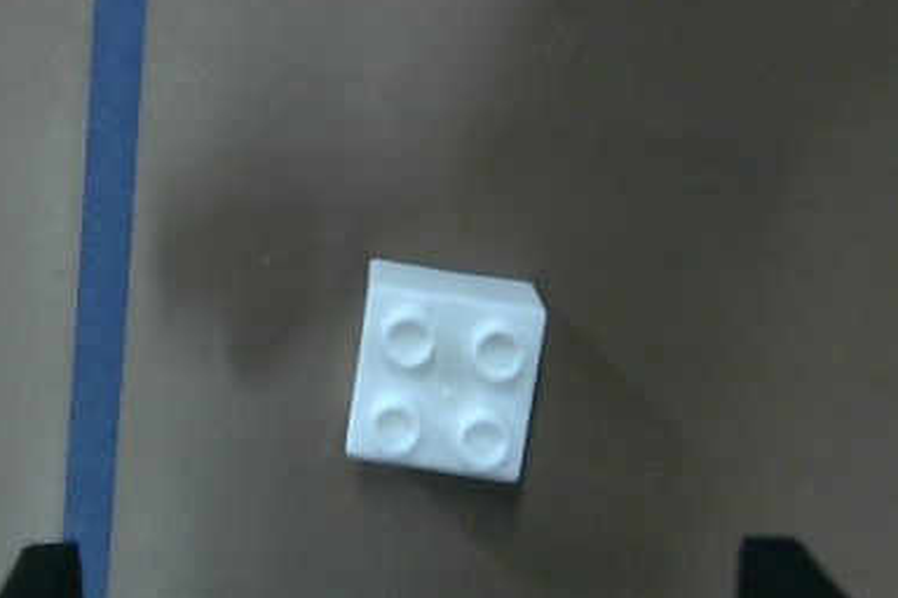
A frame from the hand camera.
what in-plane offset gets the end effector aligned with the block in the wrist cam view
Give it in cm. 0.8 centimeters right and 1.9 centimeters up
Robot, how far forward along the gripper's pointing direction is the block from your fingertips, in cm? ~3.4 centimeters
